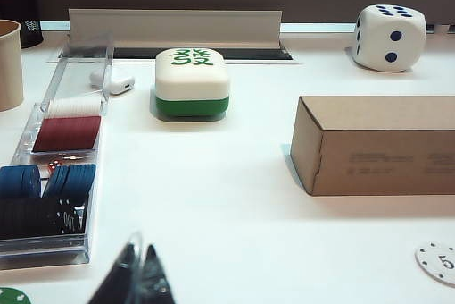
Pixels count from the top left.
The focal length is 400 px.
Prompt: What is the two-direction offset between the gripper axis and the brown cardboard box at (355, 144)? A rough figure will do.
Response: It's 154 mm right and 117 mm down.

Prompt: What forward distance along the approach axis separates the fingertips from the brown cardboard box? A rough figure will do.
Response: About 213 mm, forward only.

